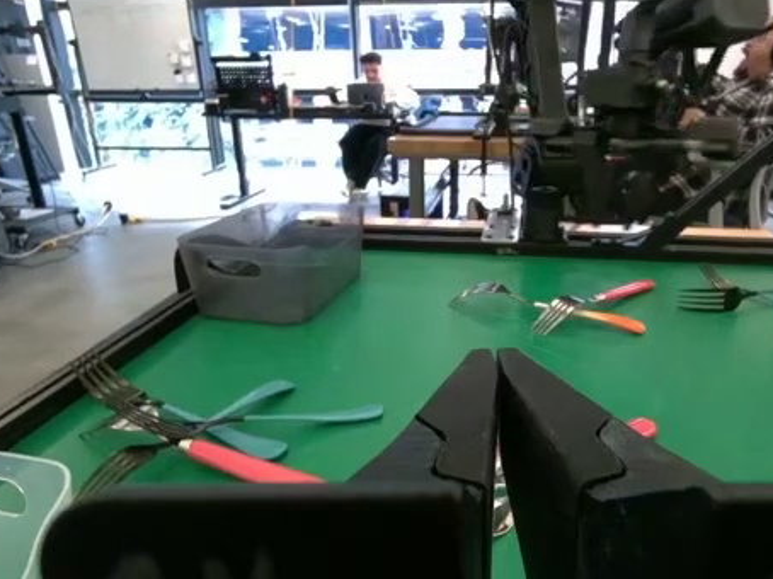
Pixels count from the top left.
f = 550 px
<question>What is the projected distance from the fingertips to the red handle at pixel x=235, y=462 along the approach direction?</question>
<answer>Approx. 0.182 m.</answer>
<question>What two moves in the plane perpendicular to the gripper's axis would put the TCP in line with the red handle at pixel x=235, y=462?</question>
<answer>0.138 m to the left; 0.167 m down.</answer>
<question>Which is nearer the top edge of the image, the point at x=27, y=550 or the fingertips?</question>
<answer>The fingertips.</answer>
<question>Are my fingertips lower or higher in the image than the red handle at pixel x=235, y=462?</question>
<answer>Higher.</answer>
